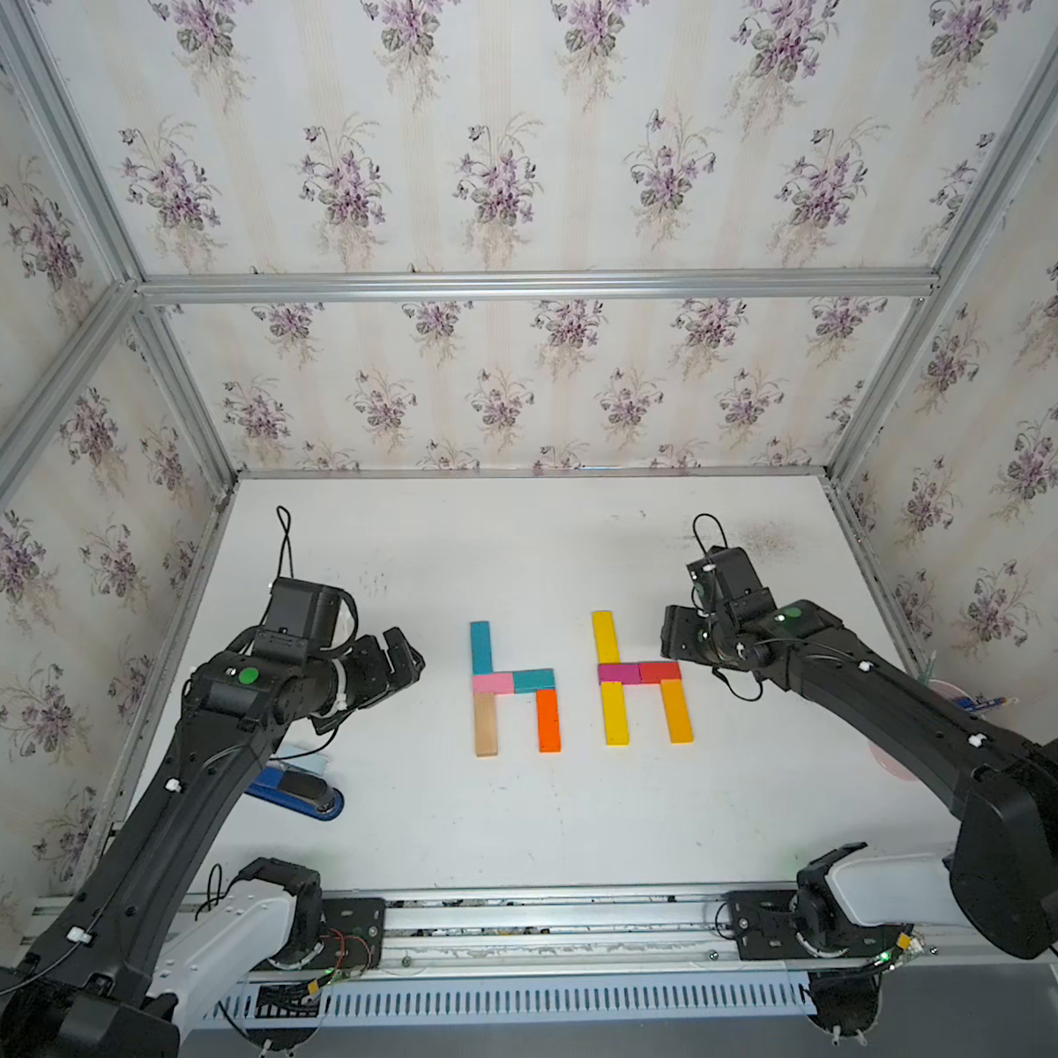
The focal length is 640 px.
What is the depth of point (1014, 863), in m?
0.41
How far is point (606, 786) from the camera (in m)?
0.86
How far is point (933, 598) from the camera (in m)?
1.03
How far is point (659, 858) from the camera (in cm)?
80.5
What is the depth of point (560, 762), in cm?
89.0
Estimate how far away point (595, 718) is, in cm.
92.1
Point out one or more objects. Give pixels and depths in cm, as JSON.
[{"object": "pink block", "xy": [502, 683], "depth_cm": 94.0}, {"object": "orange flat block", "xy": [547, 703], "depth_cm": 92.5}, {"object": "natural wood block", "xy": [485, 715], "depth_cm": 91.5}, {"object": "yellow block", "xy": [615, 722], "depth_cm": 91.7}, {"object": "long teal block", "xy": [480, 633], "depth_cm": 99.9}, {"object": "short teal block", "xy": [524, 681], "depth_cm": 94.3}]
